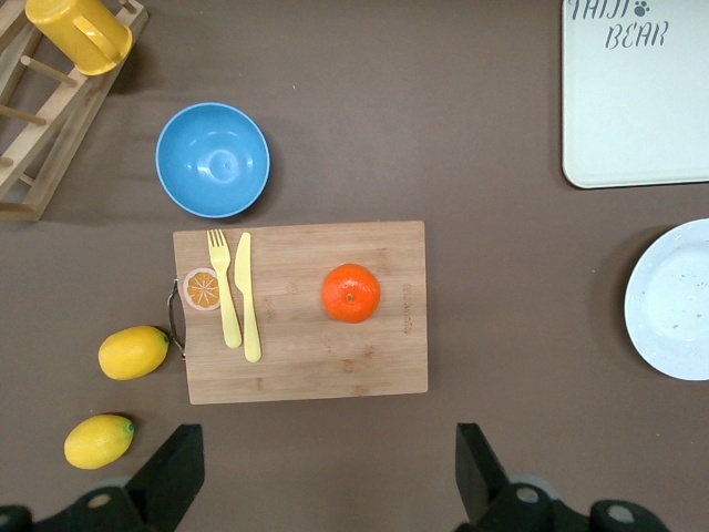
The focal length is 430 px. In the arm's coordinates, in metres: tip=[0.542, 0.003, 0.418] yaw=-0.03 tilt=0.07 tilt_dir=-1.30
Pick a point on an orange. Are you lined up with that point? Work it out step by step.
Orange: pixel (350, 287)
Spot straight below the gripper: (343, 275)
Offset right in the picture ≈ 0.008 m
Offset up in the picture ≈ -0.014 m
Picture right, in the arm's axes = (cos(yaw), sin(yaw)) = (cos(-0.03), sin(-0.03)) = (1.000, -0.030)
Picture up, in the arm's axes = (-sin(yaw), cos(yaw)) = (0.030, 1.000)
Move = offset right × picture right + offset up × picture up = 0.008 × (1.000, -0.030) + (-0.014) × (0.030, 1.000) = (0.008, -0.014) m
New position = tip + move = (0.542, 0.003) + (0.008, -0.014) = (0.550, -0.011) m
Length of the move = √(0.008² + (-0.014)²) = 0.016 m
Lined up (within 0.02 m)? 0.016 < 0.02, so yes
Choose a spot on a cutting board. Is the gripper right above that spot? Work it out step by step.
Cutting board: pixel (318, 357)
Spot straight below the gripper: (343, 275)
Offset right in the picture ≈ -0.036 m
Offset up in the picture ≈ -0.119 m
Picture right, in the arm's axes = (cos(yaw), sin(yaw)) = (cos(-0.03), sin(-0.03)) = (1.000, -0.030)
Picture up, in the arm's axes = (-sin(yaw), cos(yaw)) = (0.030, 1.000)
Move = offset right × picture right + offset up × picture up = -0.036 × (1.000, -0.030) + (-0.119) × (0.030, 1.000) = (-0.040, -0.118) m
New position = tip + move = (0.542, 0.003) + (-0.040, -0.118) = (0.502, -0.115) m
Length of the move = √((-0.040)² + (-0.118)²) = 0.125 m
Lined up (within 0.02 m)? 0.125 ≥ 0.02, so no
